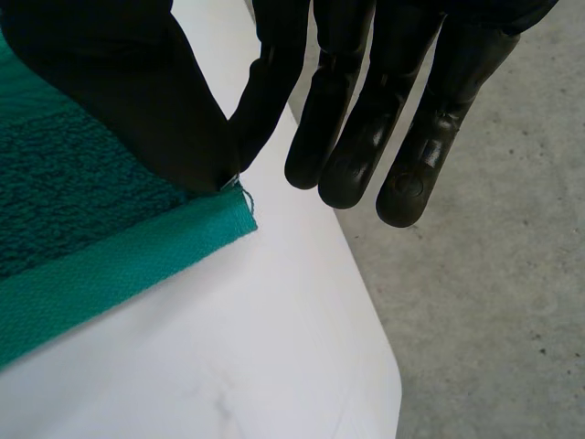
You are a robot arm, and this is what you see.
Estimate the distance from the camera to the spot at pixel (277,247).
A: 7.6in
B: 28.7in
C: 14.8in
D: 55.7in
C: 14.8in

Out of the white table at (228,357) and the grey concrete floor at (494,302), which one is the farther away?
A: the white table
B: the grey concrete floor
B: the grey concrete floor

the depth at the spot at pixel (381,167)?
A: 5.0in
B: 10.3in
C: 44.9in
D: 21.5in
D: 21.5in

Tell me the distance between the camera and the spot at pixel (506,186).
A: 84.2in
B: 176.2in
C: 40.2in
D: 19.2in
D: 19.2in

